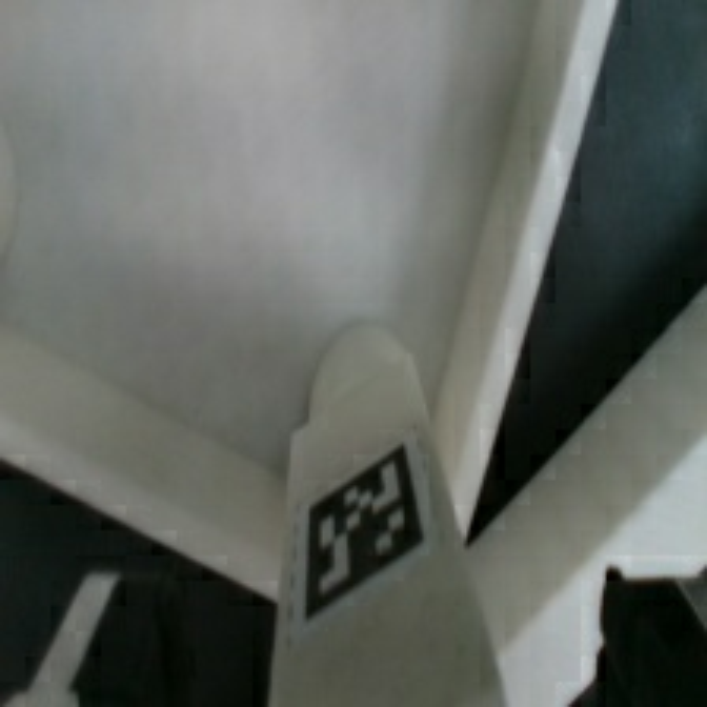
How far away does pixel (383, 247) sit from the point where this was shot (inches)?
Roughly 5.5 in
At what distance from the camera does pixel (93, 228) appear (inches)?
Roughly 5.3 in
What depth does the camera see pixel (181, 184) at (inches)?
Roughly 5.3 in
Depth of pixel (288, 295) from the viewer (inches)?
Roughly 5.5 in
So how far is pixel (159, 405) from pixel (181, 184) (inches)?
Roughly 1.5 in
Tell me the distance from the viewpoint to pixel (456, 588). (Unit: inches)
Roughly 2.7 in
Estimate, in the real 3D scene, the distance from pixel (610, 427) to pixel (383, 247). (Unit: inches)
Roughly 2.8 in
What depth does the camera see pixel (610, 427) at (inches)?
Roughly 5.7 in
